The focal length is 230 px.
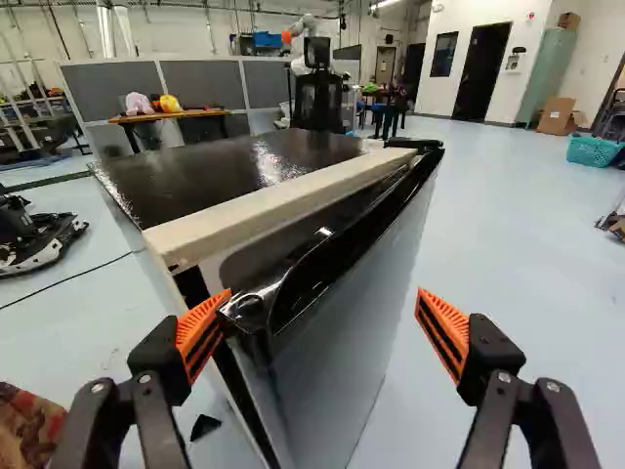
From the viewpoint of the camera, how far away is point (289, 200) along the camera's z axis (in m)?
0.240

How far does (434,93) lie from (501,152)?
184.53 inches

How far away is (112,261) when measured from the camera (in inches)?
56.38

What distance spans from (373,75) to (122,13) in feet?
24.628

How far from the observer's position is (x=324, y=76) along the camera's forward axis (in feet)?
5.353

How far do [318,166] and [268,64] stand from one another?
10.340 feet

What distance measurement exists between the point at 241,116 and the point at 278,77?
66.7 cm

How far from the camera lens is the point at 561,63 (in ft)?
15.956

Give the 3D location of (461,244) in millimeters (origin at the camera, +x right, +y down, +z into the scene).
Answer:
(922, 4, 1539)

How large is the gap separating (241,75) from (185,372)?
10.717 feet

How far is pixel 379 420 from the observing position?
72.3 cm

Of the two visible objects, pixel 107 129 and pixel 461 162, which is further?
pixel 461 162

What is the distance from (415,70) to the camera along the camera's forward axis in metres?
7.321

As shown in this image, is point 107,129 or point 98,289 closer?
point 98,289

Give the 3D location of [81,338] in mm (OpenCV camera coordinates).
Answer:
(-1041, 409, 981)

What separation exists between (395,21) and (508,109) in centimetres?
464.1

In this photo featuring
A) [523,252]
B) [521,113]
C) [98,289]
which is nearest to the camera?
[98,289]

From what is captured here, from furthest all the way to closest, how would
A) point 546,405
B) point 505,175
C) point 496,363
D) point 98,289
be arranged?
point 505,175 > point 98,289 > point 496,363 > point 546,405

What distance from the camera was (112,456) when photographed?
9.1cm

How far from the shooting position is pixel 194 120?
8.467 feet

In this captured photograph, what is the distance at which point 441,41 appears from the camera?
6.395m

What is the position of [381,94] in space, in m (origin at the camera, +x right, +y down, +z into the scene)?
(1.280, -3.234, 5.010)

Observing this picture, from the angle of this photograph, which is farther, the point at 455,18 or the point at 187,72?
the point at 455,18
